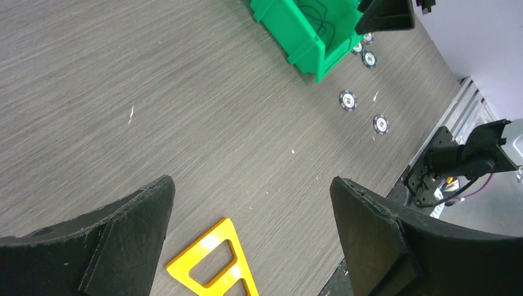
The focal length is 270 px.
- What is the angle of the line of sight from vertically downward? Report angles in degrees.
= 27
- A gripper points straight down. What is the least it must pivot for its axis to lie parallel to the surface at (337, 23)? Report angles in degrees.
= 0
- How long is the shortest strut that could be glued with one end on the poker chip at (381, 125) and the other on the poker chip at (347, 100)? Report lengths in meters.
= 0.050
